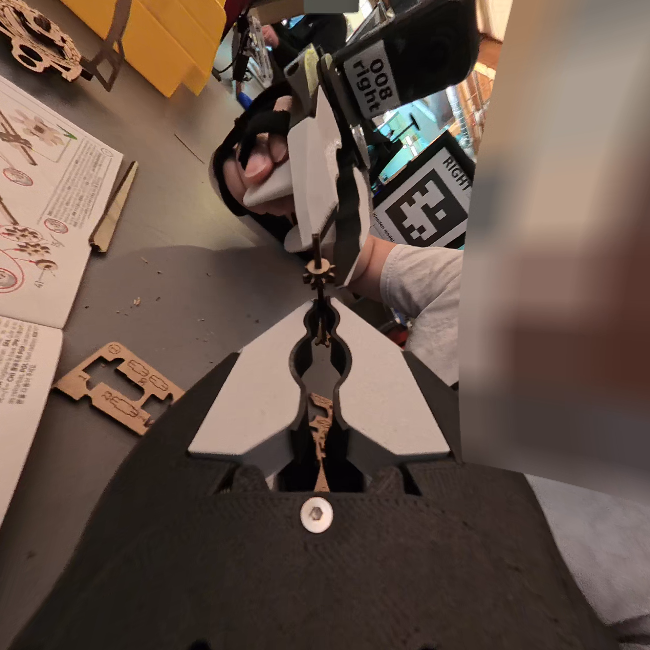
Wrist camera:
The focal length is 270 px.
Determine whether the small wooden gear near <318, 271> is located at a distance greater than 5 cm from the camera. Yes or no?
yes

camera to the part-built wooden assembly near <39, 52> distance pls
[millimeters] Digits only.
169

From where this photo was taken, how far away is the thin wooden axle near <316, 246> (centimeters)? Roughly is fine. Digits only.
12

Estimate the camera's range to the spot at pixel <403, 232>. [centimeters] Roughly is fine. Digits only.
74

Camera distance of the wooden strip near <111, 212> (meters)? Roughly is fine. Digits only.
0.16

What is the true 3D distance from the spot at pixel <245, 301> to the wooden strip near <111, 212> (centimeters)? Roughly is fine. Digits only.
10

